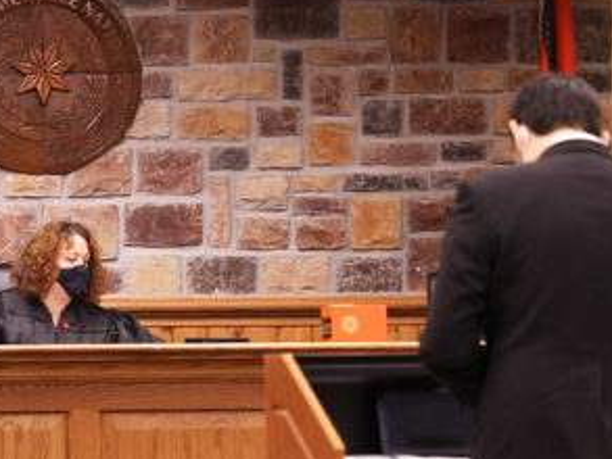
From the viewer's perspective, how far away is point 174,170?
10284 mm

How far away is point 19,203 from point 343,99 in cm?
154

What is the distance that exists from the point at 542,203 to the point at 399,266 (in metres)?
6.23

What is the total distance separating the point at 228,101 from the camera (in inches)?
407

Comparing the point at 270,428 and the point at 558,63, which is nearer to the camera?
the point at 270,428

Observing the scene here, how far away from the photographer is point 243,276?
1032 centimetres

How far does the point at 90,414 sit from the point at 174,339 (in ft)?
10.1

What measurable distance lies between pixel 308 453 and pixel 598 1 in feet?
21.3

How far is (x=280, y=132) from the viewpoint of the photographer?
34.0 feet

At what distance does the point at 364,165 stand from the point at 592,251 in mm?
6210

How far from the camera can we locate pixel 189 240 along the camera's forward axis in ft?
33.7

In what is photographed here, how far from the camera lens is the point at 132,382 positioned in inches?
282

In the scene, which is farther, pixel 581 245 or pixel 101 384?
pixel 101 384

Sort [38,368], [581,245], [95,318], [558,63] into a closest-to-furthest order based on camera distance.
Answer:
[581,245] < [38,368] < [95,318] < [558,63]

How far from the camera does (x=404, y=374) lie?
16.3 feet

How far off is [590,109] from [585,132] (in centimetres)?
5

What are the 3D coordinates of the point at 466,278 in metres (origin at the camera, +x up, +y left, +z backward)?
(-0.09, -0.29, -4.23)

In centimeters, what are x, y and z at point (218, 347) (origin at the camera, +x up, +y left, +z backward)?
(-37, 27, -719)

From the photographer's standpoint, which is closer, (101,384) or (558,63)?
(101,384)

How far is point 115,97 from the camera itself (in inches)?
403

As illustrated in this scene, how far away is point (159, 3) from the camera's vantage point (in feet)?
33.7

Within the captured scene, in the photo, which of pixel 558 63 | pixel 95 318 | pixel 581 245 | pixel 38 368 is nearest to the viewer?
pixel 581 245

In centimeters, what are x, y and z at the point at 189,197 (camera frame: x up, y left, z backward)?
(15, 52, -1029)
